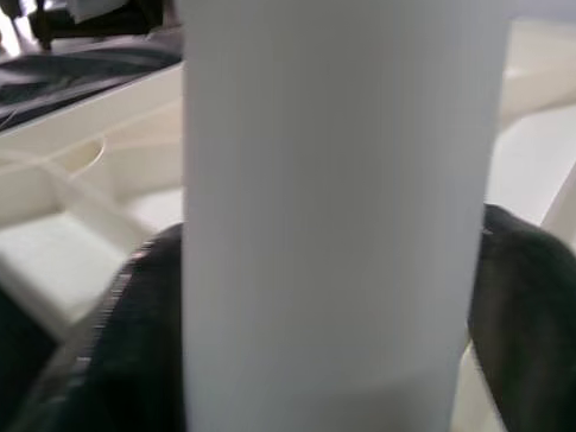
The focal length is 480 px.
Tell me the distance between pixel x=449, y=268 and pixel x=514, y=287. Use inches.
~0.6 inches.
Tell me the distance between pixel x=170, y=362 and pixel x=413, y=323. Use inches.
~1.2 inches.
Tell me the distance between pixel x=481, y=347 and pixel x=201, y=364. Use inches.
~1.6 inches.
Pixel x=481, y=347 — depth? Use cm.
~7.3 centimeters.
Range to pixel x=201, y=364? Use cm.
~6.2 centimeters.
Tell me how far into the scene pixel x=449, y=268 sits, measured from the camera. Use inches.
~2.4 inches.
